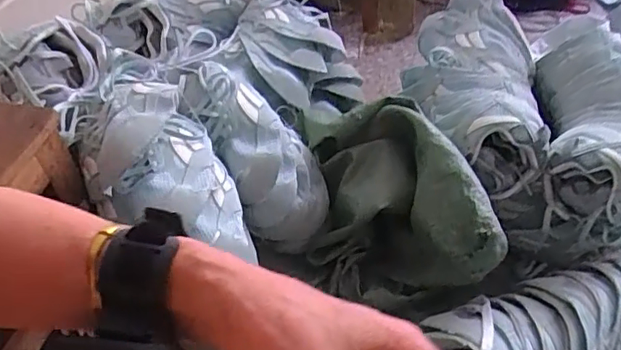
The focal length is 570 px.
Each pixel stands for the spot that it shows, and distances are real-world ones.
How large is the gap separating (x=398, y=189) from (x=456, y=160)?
98mm

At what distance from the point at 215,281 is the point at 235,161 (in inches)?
19.54

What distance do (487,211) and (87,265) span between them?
20.46 inches

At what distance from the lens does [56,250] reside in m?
0.278

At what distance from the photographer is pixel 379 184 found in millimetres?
819

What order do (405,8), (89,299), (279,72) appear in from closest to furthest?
(89,299) < (279,72) < (405,8)

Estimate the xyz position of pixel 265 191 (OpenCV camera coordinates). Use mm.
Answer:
(-59, 21, 741)

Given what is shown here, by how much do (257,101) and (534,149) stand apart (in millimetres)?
378

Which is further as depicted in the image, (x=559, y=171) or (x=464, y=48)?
(x=464, y=48)

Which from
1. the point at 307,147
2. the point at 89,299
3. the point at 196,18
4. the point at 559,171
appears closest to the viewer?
the point at 89,299

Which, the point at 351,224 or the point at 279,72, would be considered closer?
the point at 351,224

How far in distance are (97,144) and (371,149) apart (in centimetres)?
39.0

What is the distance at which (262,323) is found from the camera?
0.249 meters

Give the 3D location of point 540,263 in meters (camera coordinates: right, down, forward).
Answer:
(0.370, 0.143, 0.911)

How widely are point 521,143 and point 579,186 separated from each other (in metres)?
0.098

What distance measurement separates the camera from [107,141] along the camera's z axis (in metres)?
0.644

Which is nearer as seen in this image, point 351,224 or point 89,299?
point 89,299

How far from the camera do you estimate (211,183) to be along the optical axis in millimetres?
652

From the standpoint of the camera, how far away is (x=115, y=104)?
67.6 centimetres

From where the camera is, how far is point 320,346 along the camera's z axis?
24.6cm

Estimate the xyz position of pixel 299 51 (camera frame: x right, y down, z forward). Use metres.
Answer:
(-0.019, -0.220, 1.005)

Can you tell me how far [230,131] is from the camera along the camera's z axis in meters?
0.770

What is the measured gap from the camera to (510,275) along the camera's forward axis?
97.2cm
